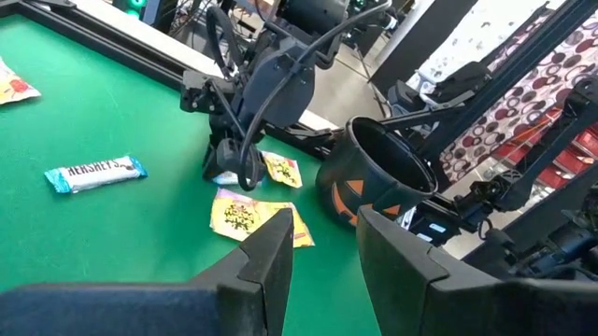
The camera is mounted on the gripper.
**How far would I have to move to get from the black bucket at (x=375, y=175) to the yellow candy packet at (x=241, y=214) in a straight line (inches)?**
7.3 inches

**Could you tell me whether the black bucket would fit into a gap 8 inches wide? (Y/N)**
Y

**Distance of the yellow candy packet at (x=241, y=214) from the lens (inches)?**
15.6 inches

